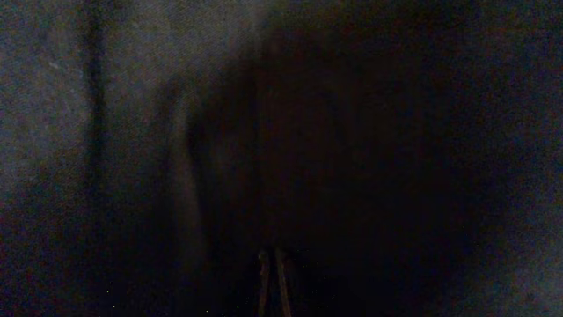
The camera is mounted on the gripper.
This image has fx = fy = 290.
The camera sees the spot at (264, 279) at a depth of 70 mm.
